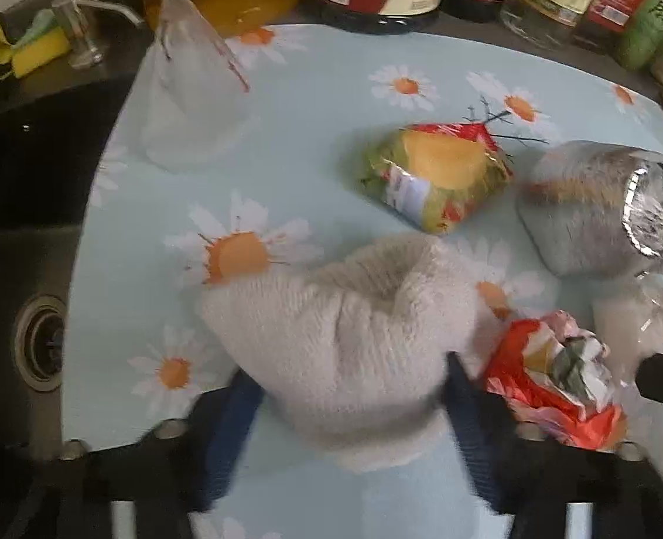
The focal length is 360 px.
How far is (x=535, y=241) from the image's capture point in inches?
6.01

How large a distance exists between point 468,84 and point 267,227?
152mm

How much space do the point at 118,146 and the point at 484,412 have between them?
19.9 cm

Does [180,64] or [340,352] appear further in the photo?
[180,64]

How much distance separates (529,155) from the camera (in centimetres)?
17.4

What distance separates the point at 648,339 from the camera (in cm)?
9.9

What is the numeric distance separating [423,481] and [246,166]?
15.5 centimetres

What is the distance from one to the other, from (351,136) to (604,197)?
4.64 inches

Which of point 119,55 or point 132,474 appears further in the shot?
point 119,55

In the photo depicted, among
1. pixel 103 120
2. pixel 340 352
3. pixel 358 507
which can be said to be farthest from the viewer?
pixel 103 120

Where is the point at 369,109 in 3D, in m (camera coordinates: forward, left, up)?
(0.176, -0.019, 0.084)

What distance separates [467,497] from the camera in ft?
0.38

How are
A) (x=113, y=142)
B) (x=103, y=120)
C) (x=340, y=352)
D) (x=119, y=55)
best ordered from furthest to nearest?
(x=103, y=120) > (x=119, y=55) > (x=113, y=142) > (x=340, y=352)

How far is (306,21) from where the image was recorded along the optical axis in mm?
202

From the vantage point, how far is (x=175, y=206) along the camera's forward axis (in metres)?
0.15

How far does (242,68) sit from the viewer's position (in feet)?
0.60

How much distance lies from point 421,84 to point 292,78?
0.244ft

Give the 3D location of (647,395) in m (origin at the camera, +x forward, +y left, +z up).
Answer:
(0.095, -0.123, -0.050)

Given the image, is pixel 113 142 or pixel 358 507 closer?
pixel 358 507

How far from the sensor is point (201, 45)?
0.12 meters

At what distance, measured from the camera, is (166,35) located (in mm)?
109

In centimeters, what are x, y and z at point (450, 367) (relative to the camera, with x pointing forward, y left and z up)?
(9.3, -3.2, -2.7)

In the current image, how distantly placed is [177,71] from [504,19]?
0.25m
